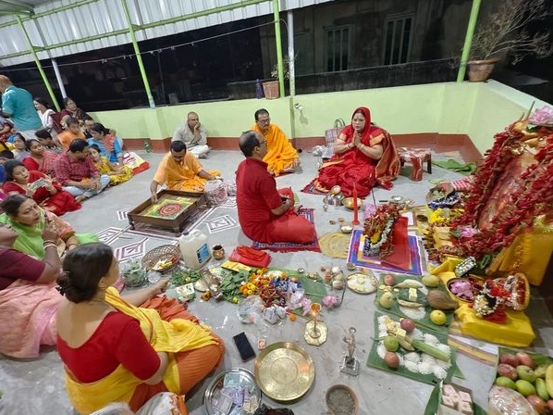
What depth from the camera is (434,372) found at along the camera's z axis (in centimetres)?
191

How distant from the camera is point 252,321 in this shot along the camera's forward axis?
2.35m

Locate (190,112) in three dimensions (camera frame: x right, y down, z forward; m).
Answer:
(-2.29, -2.47, 6.92)

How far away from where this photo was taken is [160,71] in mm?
8311

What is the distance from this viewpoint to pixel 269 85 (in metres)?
6.05

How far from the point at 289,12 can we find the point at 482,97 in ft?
12.8

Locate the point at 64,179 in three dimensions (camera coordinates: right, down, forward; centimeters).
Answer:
(-420, -55, 500)

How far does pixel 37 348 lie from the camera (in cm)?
212

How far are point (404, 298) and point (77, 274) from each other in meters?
2.42

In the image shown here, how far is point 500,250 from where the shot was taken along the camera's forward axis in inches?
92.9

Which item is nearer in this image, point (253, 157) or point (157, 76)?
point (253, 157)

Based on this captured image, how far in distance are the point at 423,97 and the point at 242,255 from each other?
4.64 meters

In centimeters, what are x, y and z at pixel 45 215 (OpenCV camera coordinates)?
(-267, 9, 290)

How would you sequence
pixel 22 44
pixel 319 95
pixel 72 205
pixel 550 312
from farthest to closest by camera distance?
pixel 22 44 → pixel 319 95 → pixel 72 205 → pixel 550 312

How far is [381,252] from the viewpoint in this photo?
294 centimetres

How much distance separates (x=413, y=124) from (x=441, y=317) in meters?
4.42

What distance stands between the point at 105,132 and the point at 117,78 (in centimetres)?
323

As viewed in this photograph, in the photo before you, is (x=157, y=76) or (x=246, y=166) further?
(x=157, y=76)

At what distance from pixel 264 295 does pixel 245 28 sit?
678 cm

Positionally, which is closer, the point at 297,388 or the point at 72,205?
the point at 297,388

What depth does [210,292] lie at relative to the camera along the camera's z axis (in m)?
2.63

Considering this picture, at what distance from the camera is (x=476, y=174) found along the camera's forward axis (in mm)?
2993

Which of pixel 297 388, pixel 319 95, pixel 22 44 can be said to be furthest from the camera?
pixel 22 44
